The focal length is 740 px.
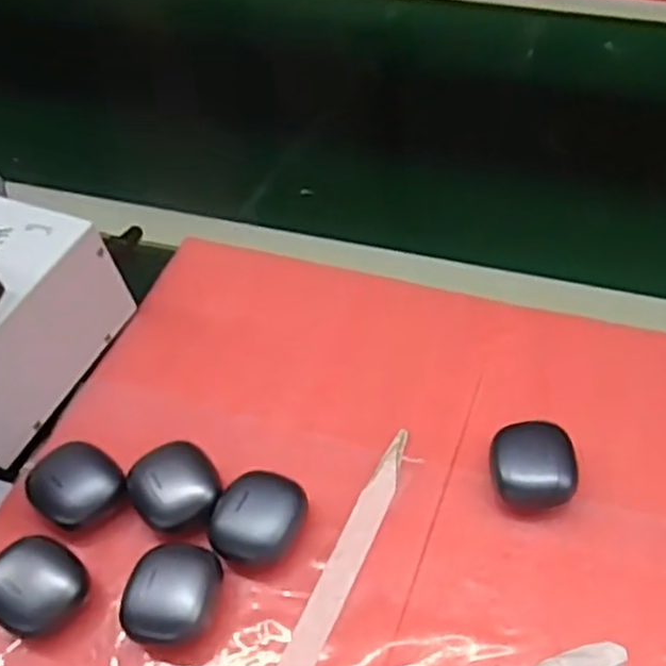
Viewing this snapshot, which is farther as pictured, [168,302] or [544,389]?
[168,302]

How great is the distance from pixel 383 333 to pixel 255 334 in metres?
0.091

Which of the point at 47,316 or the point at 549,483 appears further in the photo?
the point at 47,316

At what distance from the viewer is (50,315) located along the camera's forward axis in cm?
50.7

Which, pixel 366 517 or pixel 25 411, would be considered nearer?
pixel 366 517

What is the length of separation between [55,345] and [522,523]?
324 millimetres

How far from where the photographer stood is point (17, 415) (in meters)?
0.501

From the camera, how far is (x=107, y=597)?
1.425 ft

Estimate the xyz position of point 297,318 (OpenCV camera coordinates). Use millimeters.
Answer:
(-25, -9, 555)

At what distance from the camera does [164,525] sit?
1.440 ft

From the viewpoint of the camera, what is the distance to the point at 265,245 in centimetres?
62.8

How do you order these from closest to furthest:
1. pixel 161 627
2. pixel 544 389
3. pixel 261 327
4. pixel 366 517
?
pixel 161 627 → pixel 366 517 → pixel 544 389 → pixel 261 327

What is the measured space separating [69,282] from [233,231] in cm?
16.4

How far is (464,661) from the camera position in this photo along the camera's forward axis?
1.221 ft

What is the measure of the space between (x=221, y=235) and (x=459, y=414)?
26.7 centimetres

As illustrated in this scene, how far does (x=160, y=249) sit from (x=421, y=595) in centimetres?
34.7

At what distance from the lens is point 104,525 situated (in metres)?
0.460

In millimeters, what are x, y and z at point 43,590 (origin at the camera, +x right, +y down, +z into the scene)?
(-159, 143, 414)

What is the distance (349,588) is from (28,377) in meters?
0.250

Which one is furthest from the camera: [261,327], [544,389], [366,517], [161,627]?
[261,327]

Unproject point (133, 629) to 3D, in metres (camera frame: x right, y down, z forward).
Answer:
(-0.107, 0.159, 0.394)

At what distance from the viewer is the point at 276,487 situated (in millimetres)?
432

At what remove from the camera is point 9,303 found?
1.582 ft
